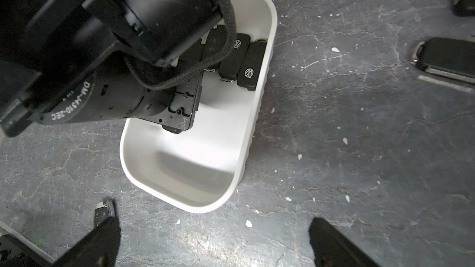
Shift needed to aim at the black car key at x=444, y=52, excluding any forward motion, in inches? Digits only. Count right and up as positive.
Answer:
[+8.7, +2.1]
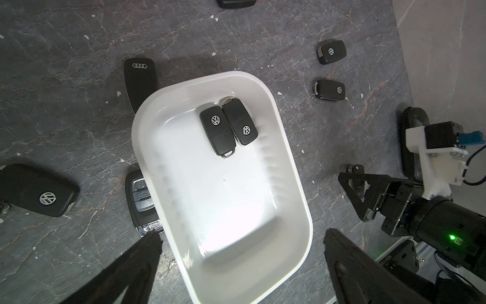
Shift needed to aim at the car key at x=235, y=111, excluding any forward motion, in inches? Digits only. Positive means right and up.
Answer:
[-0.4, +0.7]
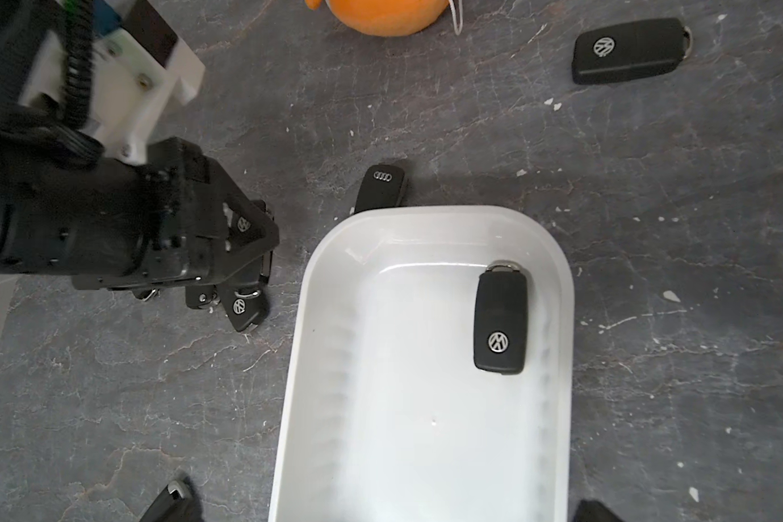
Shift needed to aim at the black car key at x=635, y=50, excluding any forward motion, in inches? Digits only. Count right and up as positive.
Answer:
[+6.2, +4.4]
